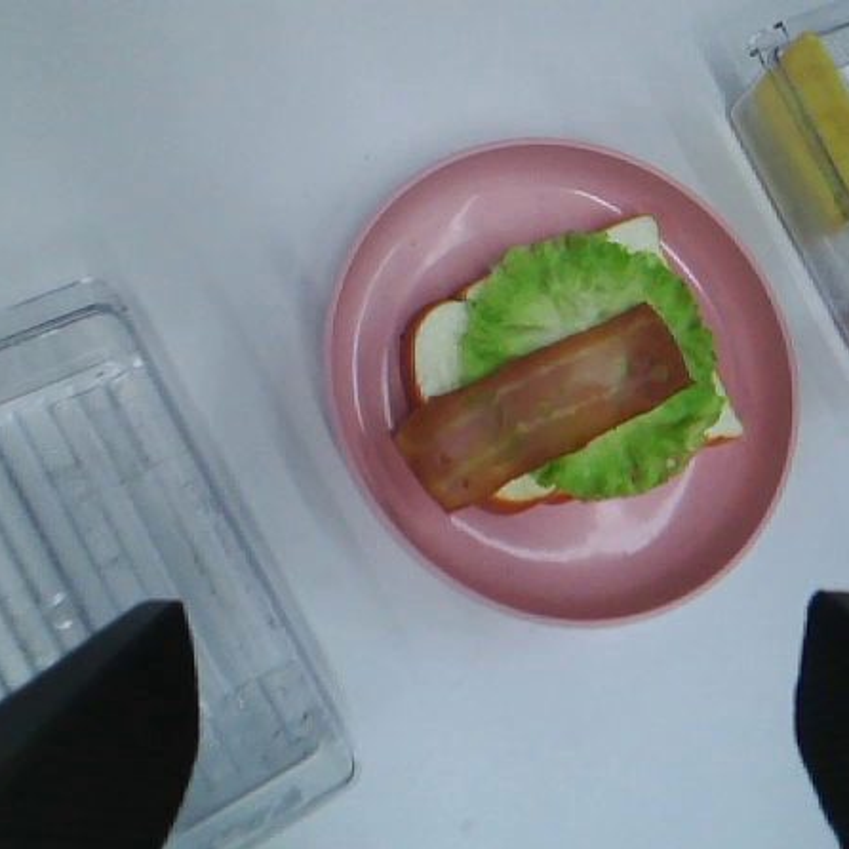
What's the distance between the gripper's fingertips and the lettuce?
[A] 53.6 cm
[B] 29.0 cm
B
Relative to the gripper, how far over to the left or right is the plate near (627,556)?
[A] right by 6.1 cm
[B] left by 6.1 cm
A
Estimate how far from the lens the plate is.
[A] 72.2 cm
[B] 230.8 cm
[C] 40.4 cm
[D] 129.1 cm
C
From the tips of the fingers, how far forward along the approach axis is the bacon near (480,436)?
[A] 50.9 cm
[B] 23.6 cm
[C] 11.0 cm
B
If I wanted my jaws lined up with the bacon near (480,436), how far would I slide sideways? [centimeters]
Left by 0.2 cm
